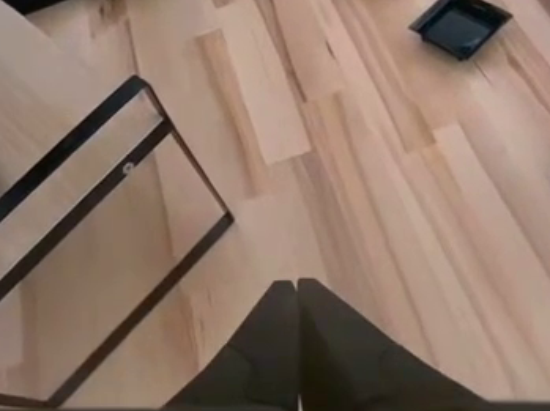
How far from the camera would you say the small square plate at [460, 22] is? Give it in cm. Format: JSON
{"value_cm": 45.3}

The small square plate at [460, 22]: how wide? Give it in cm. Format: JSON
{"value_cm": 5.6}

